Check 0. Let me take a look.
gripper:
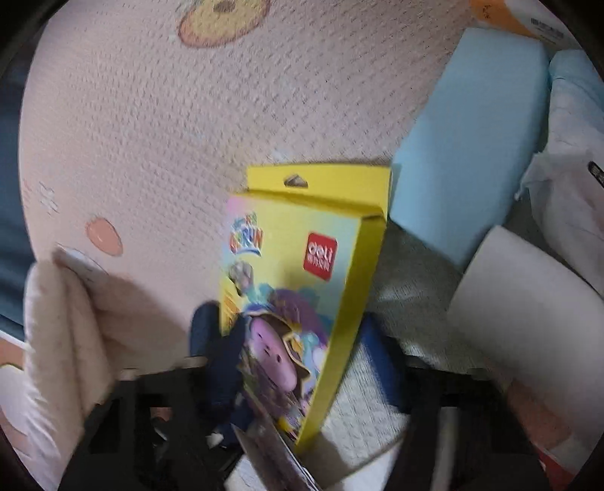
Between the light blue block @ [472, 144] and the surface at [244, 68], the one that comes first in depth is the light blue block @ [472, 144].
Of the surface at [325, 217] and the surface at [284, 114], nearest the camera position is the surface at [325, 217].
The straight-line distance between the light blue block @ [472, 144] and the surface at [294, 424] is 0.182 metres.
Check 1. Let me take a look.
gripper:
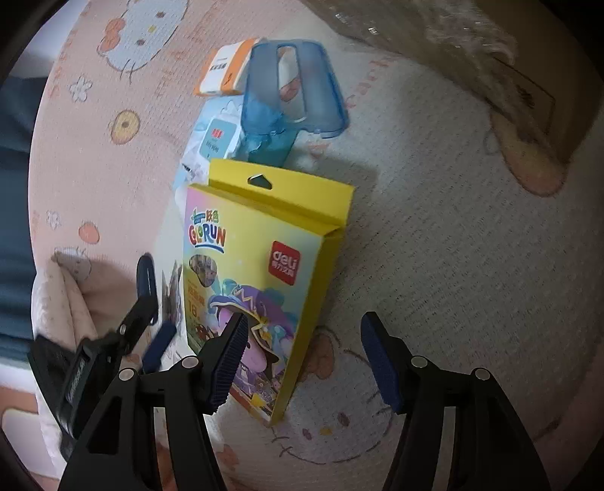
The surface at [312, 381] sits 0.155 metres from the camera.
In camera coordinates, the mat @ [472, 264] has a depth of 0.097 metres.
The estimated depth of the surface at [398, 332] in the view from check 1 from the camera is 0.120 metres.
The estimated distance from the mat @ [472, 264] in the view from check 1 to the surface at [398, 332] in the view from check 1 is 0.056 metres.
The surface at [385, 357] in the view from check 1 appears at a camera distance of 0.082 metres.
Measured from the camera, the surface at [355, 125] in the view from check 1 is 0.154 metres away.
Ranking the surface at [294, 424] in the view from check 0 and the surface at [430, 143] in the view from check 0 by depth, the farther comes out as the surface at [294, 424] in the view from check 0.
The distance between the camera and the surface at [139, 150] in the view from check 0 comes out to 0.149 metres.
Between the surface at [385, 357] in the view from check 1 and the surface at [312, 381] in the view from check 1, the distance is 0.094 metres.
